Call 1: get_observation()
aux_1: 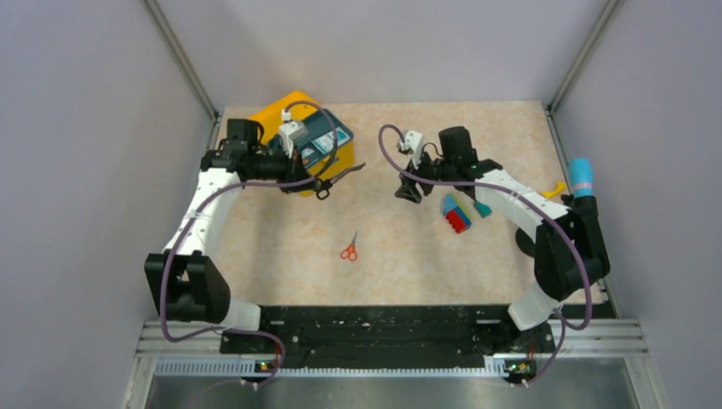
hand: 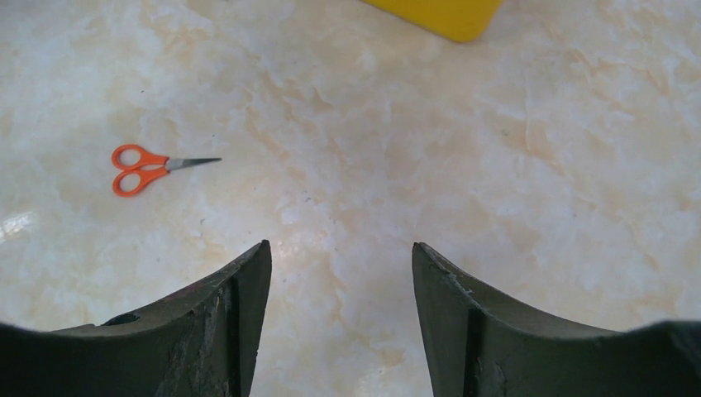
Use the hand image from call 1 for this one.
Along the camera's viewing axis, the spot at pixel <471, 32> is 30 cm out.
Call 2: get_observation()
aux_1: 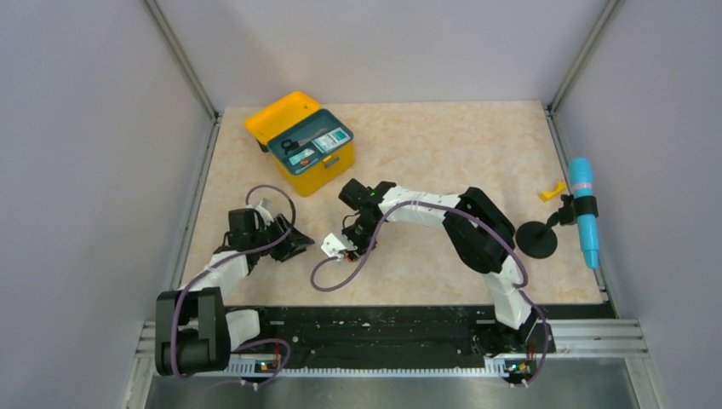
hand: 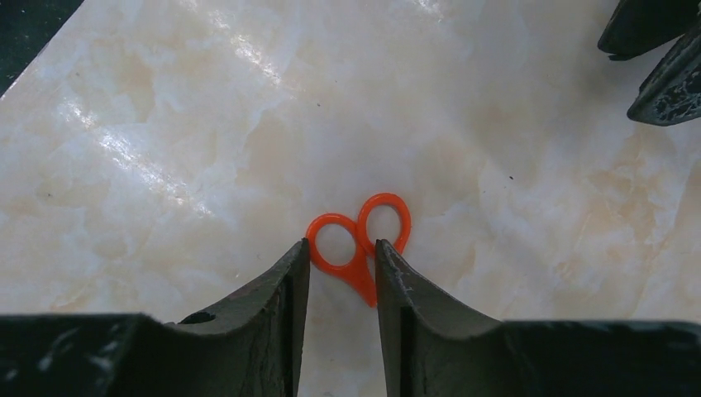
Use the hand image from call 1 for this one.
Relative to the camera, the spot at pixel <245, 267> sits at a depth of 11 cm.
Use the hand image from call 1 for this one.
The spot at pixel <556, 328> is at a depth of 7 cm.
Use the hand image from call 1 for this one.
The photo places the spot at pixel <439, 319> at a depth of 11 cm.
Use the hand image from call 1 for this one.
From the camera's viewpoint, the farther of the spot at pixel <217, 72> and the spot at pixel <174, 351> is the spot at pixel <217, 72>.
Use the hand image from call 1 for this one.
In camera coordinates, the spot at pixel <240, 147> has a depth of 30 cm.
